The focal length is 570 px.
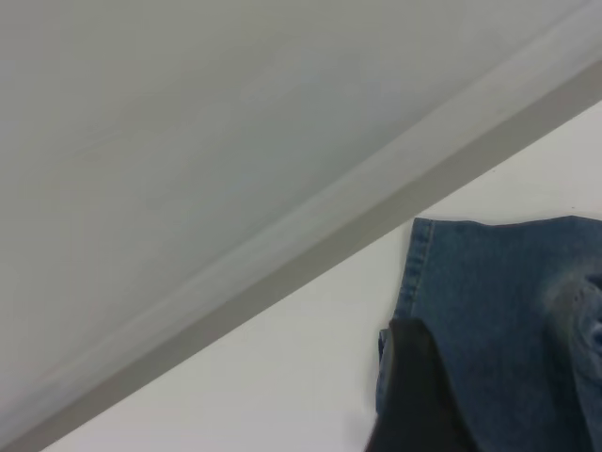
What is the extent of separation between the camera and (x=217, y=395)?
21.39 inches

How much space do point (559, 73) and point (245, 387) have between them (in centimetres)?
42.2

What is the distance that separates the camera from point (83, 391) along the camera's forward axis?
606mm

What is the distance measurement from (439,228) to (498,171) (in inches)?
3.06

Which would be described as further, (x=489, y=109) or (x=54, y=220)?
(x=489, y=109)

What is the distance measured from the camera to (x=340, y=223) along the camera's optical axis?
585 mm

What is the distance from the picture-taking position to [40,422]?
606 mm

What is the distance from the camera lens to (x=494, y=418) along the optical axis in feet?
1.548

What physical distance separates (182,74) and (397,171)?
26.2 cm

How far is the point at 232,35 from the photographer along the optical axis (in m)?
0.364

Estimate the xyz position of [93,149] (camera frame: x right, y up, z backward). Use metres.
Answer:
(-0.141, 0.055, -0.383)

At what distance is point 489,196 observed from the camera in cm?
54.0

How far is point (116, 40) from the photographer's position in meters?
0.332

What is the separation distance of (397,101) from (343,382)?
25.1 cm

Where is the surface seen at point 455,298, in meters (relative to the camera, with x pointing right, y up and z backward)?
(0.131, -0.058, -0.512)

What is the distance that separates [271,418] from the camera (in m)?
0.524

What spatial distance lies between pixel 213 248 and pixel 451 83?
25.7 centimetres

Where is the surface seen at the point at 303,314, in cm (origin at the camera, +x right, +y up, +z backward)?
(-0.4, -7.8, -54.7)

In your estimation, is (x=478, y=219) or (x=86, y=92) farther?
(x=478, y=219)

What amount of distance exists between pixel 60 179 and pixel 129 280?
13.8 cm

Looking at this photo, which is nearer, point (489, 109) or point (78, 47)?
point (78, 47)
